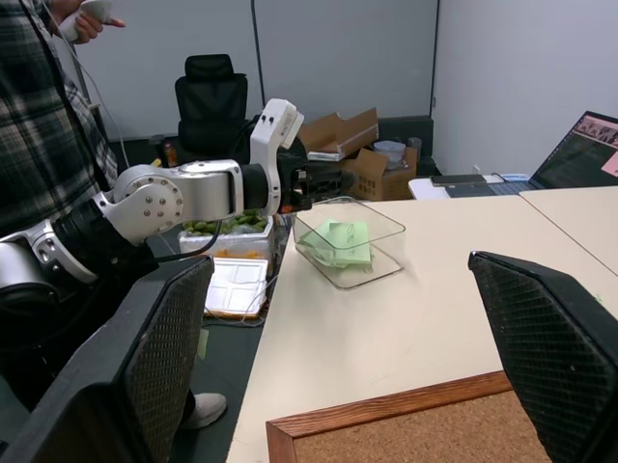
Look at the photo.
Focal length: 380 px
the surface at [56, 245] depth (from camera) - 30.6 centimetres
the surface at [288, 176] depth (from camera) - 42.0 centimetres
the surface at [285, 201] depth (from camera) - 43.4 centimetres
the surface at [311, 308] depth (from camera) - 41.7 centimetres
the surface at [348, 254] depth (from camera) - 49.7 centimetres
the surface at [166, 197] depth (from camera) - 32.8 centimetres
